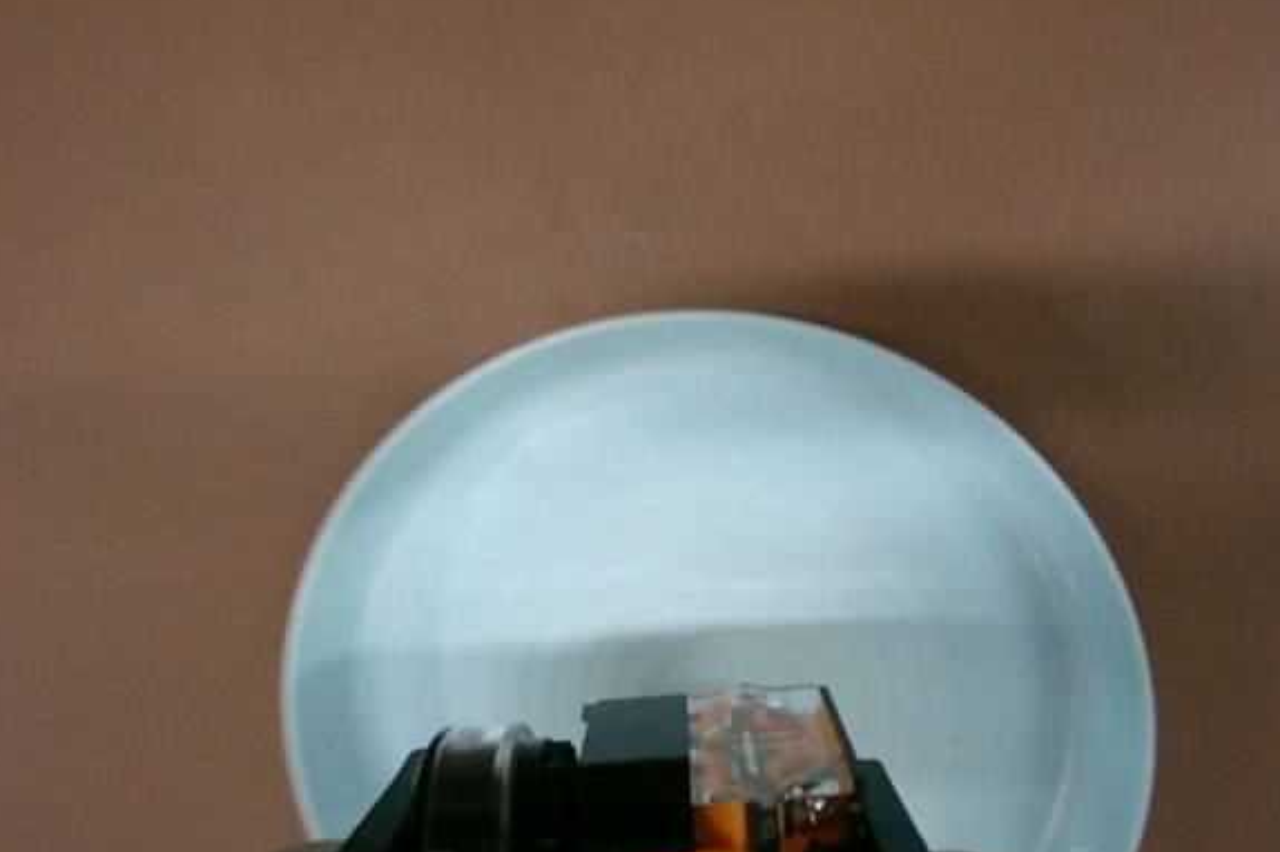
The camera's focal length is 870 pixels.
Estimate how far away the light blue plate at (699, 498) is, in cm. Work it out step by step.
Physical span ~ 16.9 cm
Opposite edges: (312, 551), (1139, 641)
Span in the image = sqrt((1139 - 312)**2 + (641 - 551)**2) = 832 px
Depth = focal length * physical span / span in the image = 870 * 16.9 / 832 = 17.7 cm
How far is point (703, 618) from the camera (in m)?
0.19
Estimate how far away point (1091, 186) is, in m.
0.17
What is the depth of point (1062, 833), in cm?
18.5
